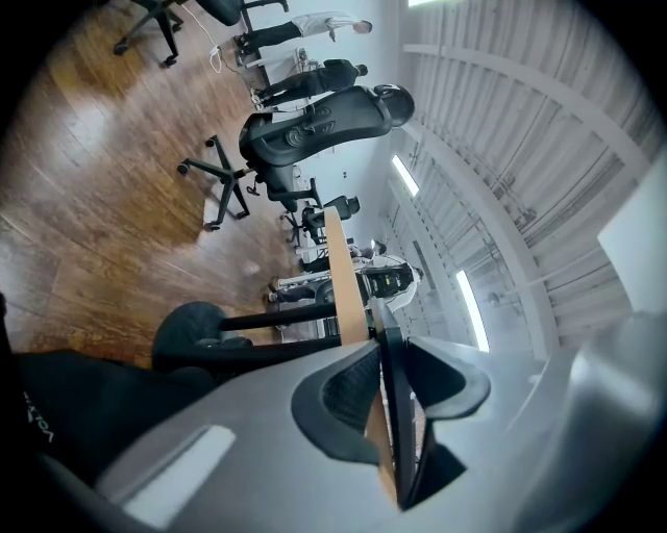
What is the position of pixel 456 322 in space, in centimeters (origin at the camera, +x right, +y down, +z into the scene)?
(266.2, 122.1, 285.8)

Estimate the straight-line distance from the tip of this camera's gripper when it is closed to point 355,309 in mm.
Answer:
41

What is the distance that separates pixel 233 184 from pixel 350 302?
119.2 cm

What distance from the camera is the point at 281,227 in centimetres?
211.8

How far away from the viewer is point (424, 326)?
422.7cm

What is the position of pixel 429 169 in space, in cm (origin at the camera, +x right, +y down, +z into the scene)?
(210.9, -219.8, 289.1)

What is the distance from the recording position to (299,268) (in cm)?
247.8

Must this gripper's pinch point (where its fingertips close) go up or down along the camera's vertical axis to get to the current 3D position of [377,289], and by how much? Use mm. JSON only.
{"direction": "down", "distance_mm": 146}

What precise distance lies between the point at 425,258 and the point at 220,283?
13.341ft

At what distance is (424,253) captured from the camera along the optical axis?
365.1cm

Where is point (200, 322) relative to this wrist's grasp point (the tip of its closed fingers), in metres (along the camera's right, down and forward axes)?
(-0.714, 0.237, 0.540)

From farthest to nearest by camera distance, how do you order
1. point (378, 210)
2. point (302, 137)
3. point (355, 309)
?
point (378, 210) → point (302, 137) → point (355, 309)

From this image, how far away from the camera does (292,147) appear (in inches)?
26.17

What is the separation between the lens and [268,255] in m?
1.597

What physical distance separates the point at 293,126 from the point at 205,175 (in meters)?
0.725

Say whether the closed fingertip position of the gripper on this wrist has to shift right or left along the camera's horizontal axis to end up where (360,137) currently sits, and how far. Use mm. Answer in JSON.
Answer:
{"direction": "right", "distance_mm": 99}

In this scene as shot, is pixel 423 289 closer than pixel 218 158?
No

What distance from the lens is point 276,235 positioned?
6.233ft

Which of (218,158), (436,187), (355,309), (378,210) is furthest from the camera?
(378,210)

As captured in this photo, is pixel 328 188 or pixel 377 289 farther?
pixel 328 188

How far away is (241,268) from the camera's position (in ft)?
3.688

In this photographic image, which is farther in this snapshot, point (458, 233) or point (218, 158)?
point (458, 233)

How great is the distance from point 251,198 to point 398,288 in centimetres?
170.6

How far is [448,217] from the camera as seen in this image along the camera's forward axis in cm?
278.4

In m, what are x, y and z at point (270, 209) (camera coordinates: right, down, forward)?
(-0.835, -0.733, 1.867)

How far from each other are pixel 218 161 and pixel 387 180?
4.828m

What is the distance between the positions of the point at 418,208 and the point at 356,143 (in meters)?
2.377
